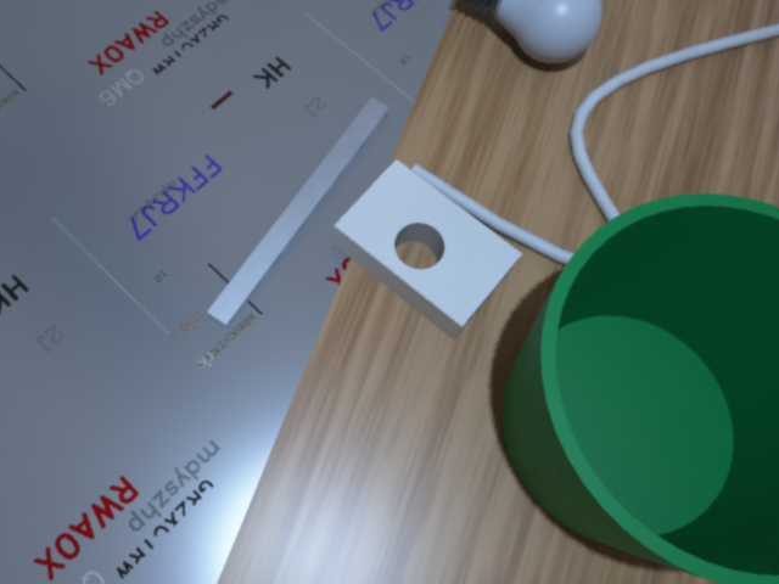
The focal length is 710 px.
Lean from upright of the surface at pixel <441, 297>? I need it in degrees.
About 90°.
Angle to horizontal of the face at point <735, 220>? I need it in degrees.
About 84°.
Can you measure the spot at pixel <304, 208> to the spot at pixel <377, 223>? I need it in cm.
About 4.1 cm.
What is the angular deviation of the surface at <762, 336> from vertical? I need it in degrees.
About 7°.
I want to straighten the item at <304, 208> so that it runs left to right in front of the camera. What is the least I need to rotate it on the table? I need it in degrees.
About 58°.
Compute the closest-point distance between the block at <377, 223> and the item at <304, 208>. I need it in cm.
About 1.7 cm.
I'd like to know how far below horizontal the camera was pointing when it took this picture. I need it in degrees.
About 70°.
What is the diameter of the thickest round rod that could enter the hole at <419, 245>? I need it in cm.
About 2.3 cm.
